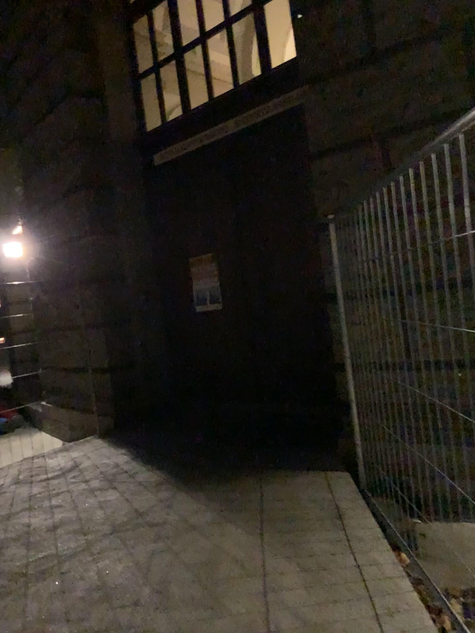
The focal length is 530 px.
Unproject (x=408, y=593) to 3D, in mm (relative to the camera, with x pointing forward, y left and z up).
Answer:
(2195, -714, -1181)

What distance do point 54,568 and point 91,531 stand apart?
38cm

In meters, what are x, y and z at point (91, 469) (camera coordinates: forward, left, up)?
(4.25, 1.17, -1.29)

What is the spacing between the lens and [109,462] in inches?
173

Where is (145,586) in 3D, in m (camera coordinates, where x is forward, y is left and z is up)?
(2.50, 0.43, -1.31)

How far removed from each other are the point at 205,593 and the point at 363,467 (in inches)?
51.8

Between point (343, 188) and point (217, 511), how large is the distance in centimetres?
228

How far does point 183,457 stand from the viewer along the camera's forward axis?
4.27 m

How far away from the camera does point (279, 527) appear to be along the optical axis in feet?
9.46

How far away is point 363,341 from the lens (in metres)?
3.03

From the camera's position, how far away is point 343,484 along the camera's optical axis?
3309mm

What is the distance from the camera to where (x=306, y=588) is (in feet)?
7.60

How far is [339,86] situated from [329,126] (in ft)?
0.86

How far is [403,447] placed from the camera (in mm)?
2500

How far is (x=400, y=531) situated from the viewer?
8.66 feet

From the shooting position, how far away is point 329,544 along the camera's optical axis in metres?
2.64
